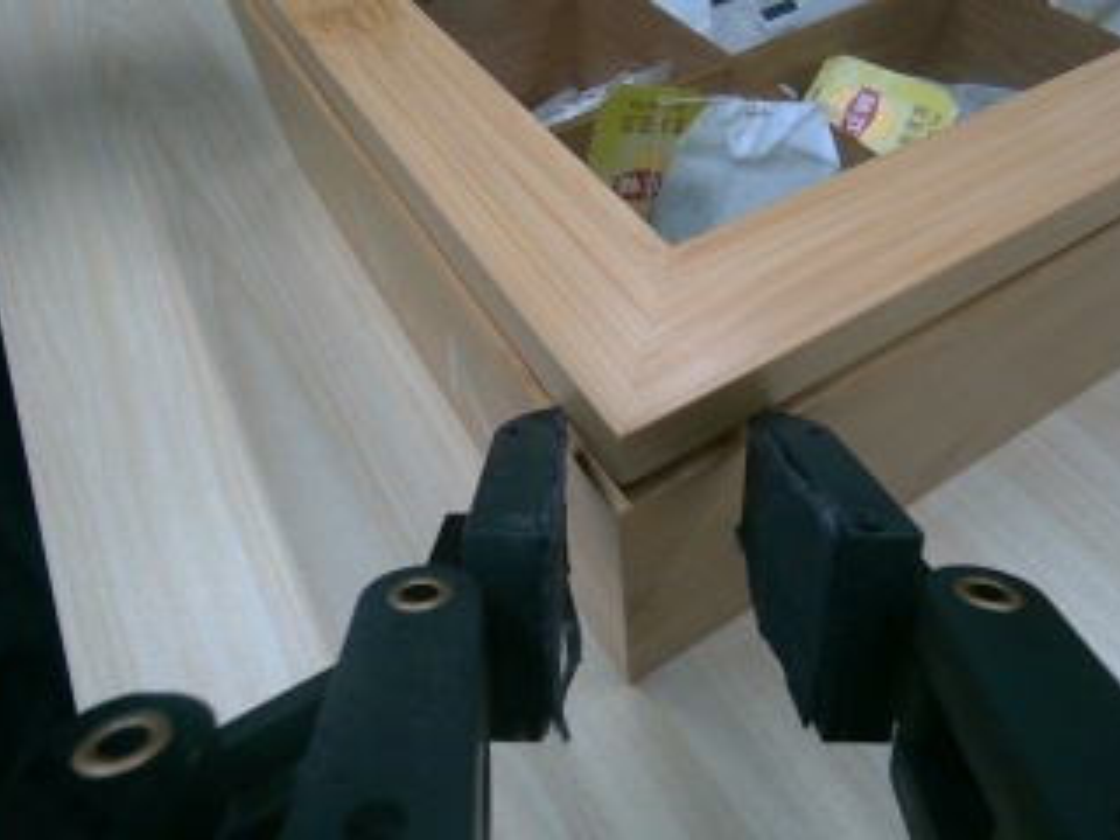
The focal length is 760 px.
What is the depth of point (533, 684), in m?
0.073
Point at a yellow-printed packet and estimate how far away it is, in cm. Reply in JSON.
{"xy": [645, 113], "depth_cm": 15.1}
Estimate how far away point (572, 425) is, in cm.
8.9
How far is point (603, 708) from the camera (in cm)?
15.9
